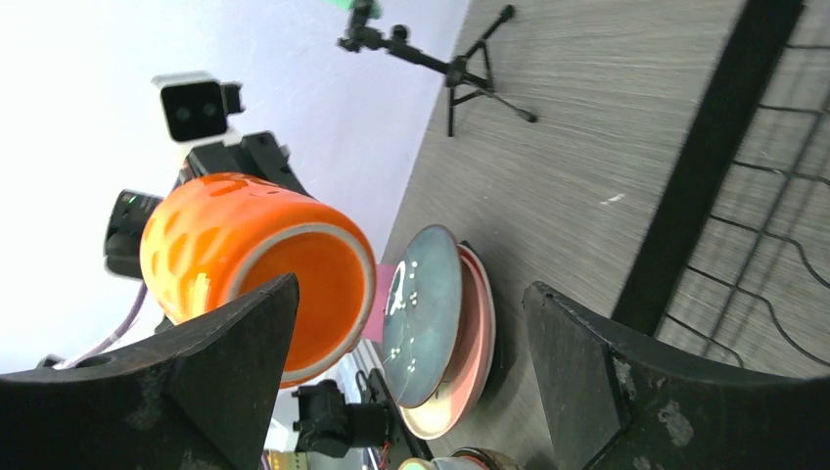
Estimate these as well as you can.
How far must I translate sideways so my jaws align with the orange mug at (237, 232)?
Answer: Left 6.7 centimeters
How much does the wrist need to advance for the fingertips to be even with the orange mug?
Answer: 2.3 centimeters
